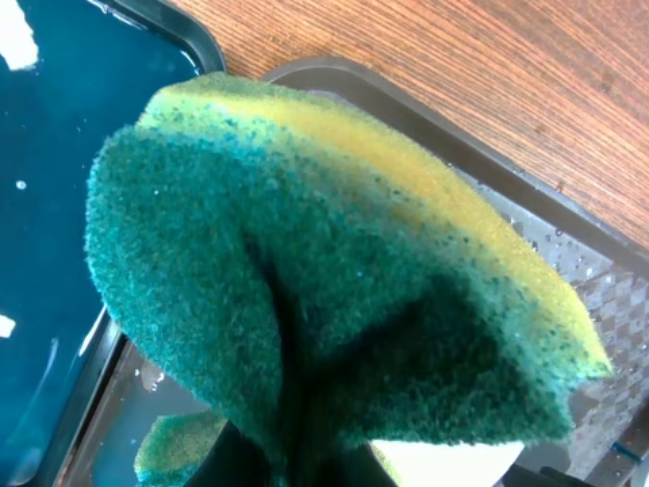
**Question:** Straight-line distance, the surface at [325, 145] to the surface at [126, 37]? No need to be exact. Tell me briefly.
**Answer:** 16 centimetres or so.

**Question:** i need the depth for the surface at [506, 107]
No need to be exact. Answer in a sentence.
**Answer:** It's 25 centimetres away.

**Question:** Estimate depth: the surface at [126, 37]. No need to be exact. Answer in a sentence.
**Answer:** I'd say 18 centimetres.

